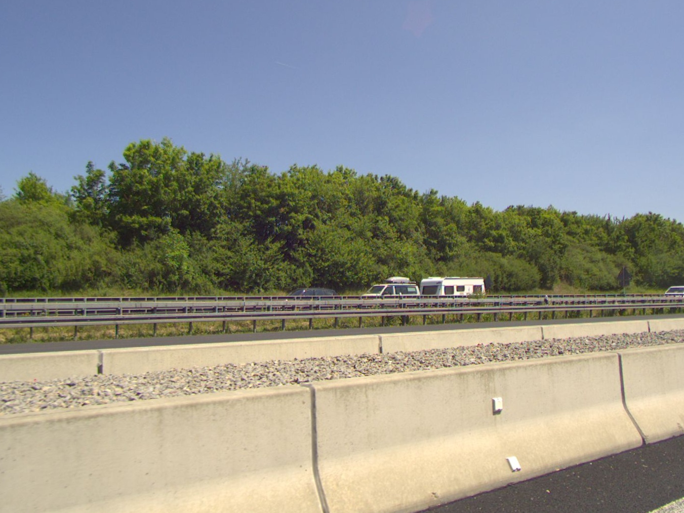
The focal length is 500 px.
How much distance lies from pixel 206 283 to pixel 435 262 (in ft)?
88.7

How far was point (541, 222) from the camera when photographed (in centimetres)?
7397

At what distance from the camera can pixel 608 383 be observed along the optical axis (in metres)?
4.94

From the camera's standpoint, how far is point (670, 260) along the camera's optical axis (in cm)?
8427

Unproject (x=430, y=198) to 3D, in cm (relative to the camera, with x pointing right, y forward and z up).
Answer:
(1039, 6090, 655)

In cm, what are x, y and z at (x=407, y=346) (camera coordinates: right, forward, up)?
(88, 690, -119)

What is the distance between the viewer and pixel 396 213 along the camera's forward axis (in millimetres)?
57379

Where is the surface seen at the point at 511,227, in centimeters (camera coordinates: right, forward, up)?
(2265, 6980, 366)

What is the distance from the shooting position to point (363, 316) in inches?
986

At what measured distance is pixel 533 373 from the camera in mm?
4304

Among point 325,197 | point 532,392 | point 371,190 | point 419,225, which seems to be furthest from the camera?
point 419,225

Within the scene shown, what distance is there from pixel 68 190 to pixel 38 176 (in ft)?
11.0

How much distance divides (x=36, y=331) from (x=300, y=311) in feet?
32.4

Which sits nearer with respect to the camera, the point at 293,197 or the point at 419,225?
the point at 293,197

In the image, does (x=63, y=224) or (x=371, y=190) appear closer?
(x=63, y=224)

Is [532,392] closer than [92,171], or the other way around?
[532,392]

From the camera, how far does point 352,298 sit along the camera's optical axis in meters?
22.5

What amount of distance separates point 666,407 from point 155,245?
133 feet

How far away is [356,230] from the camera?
51693 millimetres

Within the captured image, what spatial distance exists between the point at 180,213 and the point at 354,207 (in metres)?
18.5

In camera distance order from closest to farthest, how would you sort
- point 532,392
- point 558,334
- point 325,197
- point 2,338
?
point 532,392 < point 558,334 < point 2,338 < point 325,197

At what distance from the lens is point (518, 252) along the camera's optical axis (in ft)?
226

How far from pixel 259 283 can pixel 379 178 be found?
997 inches
